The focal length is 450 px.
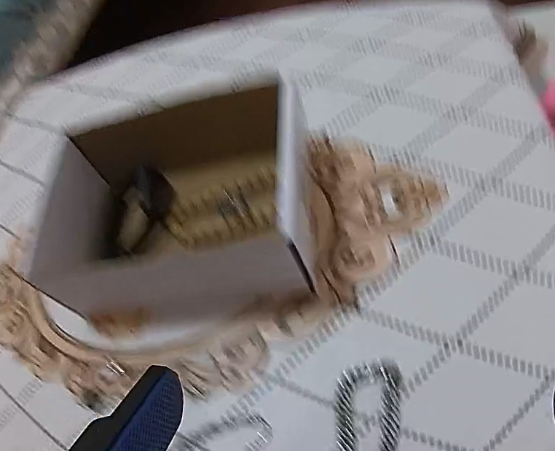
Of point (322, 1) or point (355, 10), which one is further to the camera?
point (322, 1)

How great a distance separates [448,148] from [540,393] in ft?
0.574

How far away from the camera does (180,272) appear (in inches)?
9.37

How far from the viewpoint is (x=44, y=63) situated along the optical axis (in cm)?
57.5

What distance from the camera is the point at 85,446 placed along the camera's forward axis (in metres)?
0.077

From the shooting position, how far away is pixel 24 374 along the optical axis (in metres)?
0.292

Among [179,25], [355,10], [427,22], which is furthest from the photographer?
[179,25]

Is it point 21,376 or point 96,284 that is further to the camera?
point 21,376

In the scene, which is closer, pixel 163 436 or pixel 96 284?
pixel 163 436

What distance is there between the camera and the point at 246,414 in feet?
0.787

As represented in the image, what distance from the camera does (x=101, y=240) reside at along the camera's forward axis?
13.18 inches

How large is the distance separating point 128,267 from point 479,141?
0.795 feet

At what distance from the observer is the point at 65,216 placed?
295mm

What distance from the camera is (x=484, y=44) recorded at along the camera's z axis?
339 millimetres

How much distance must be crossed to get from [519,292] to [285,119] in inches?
6.61

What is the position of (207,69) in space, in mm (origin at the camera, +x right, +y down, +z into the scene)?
(-69, -144, 402)

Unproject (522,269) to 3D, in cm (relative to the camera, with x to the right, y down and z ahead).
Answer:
(14.4, 2.6, 23.8)

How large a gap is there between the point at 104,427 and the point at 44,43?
0.674 m

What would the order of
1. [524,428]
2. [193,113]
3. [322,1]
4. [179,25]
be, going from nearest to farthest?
[524,428] → [193,113] → [322,1] → [179,25]

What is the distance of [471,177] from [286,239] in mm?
146

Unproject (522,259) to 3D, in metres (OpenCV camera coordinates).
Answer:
(0.146, 0.020, 0.241)

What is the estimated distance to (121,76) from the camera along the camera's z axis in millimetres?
437

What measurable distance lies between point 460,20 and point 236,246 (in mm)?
310
